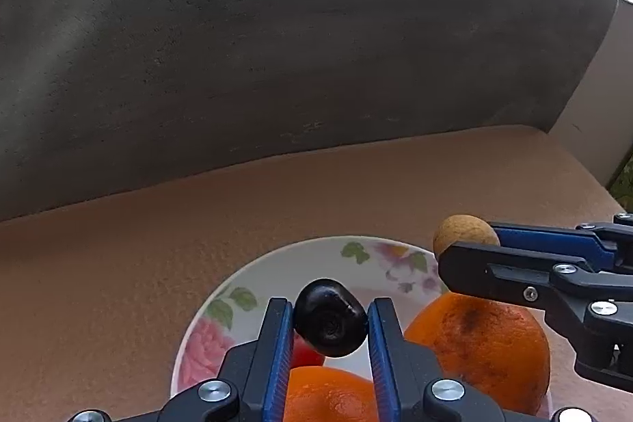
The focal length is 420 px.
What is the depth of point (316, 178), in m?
0.29
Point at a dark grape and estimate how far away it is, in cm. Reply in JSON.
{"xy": [329, 318], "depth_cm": 11.8}
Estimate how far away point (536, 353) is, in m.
0.15
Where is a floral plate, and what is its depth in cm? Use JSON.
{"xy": [217, 310], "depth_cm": 18.8}
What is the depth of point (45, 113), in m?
0.17
